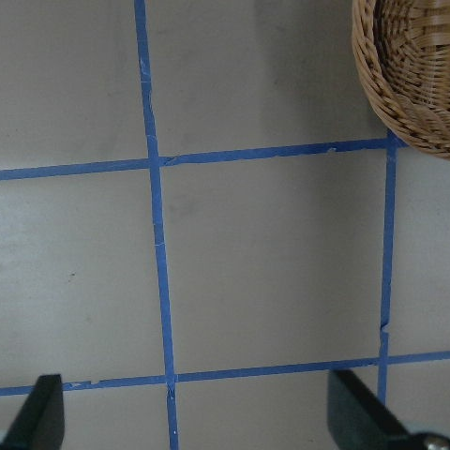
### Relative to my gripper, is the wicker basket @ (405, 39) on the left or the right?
right

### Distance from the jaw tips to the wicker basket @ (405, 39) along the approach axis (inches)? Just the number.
10.3

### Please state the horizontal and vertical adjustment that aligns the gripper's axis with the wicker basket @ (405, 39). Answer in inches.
right: 8.3, then up: 7.9

